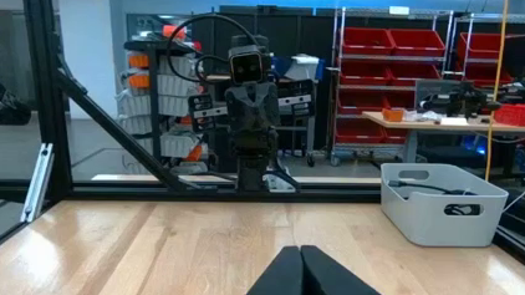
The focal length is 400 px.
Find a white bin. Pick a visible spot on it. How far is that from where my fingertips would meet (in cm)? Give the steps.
Where the fingertips would meet: pixel (297, 261), depth: about 10.9 cm
White bin: pixel (432, 228), depth: about 57.0 cm
Forward = object depth - fingertip depth = 57.0 - 10.9 = 46.1 cm
Right of the fingertips: about 23.7 cm
Down from the fingertips: about 3.2 cm
Straight-line distance = sqrt(forward^2 + right^2 + down^2) = sqrt(46.1^2 + 23.7^2 + 3.2^2) = 51.9 cm
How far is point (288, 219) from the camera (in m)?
0.677
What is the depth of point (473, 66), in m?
4.084
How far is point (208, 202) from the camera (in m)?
0.756
